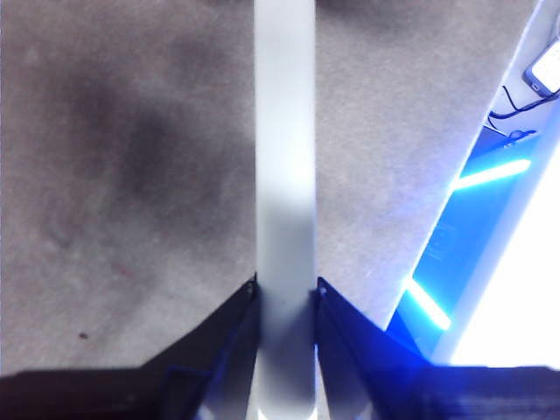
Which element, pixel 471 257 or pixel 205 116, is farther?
pixel 471 257

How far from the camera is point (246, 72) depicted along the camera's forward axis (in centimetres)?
21.8

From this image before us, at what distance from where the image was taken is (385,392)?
2.59 inches

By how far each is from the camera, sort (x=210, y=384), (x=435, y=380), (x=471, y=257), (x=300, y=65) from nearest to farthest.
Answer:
(x=435, y=380), (x=210, y=384), (x=300, y=65), (x=471, y=257)

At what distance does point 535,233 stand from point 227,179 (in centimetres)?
17.4

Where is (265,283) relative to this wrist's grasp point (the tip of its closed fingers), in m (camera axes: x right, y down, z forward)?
(-0.007, -0.009, -0.010)

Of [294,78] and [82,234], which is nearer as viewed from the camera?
[294,78]

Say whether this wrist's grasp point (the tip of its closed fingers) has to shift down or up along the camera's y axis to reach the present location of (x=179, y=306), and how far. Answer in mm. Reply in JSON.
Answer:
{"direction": "down", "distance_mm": 24}

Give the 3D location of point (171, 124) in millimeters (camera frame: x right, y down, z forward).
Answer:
(-63, -47, 219)

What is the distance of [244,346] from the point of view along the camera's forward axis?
0.10 metres

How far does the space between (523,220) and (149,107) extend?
0.22 m

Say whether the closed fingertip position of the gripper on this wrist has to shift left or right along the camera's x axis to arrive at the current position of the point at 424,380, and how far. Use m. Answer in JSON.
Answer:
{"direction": "right", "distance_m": 0.018}

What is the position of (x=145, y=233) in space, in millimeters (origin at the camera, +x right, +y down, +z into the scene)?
(-78, 13, 221)

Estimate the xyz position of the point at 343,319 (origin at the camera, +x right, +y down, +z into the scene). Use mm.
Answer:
(14, 27, 99)

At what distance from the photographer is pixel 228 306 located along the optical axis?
4.24 inches

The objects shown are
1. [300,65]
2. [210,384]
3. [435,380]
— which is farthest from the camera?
[300,65]

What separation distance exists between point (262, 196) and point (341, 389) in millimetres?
53

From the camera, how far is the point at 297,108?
11.0 centimetres

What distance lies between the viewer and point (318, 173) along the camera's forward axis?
219 millimetres

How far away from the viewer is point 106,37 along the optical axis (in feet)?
0.72

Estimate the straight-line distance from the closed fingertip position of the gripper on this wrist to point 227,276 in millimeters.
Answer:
103

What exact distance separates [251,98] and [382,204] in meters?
0.09

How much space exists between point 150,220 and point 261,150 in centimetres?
13.1

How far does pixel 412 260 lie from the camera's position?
8.69 inches

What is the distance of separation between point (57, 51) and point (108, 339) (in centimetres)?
16.2

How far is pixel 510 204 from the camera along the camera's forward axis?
9.20 inches

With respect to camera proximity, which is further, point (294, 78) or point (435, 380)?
point (294, 78)
